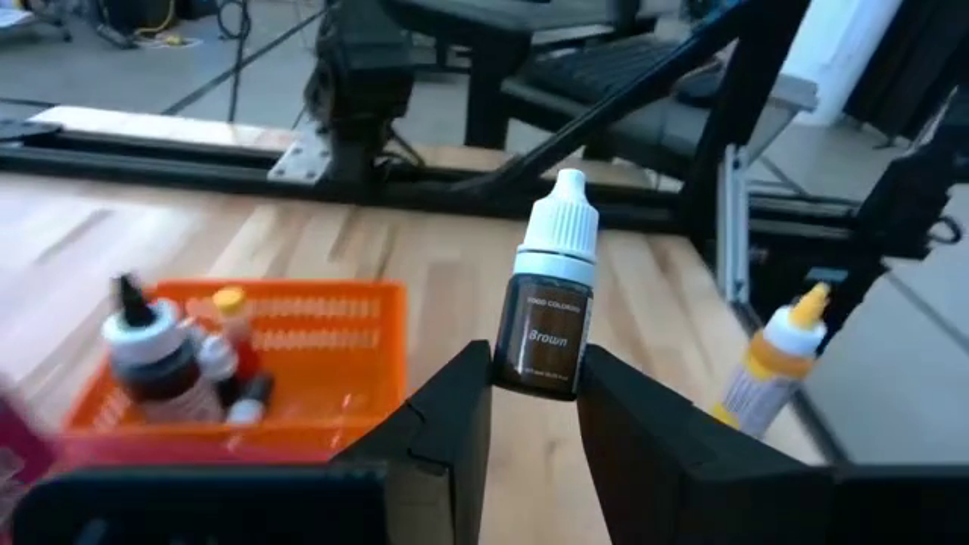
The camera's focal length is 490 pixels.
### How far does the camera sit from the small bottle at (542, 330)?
95 millimetres

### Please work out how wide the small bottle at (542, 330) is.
16 millimetres

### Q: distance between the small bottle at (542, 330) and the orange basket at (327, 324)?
261 millimetres

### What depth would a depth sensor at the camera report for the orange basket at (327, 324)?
327 millimetres

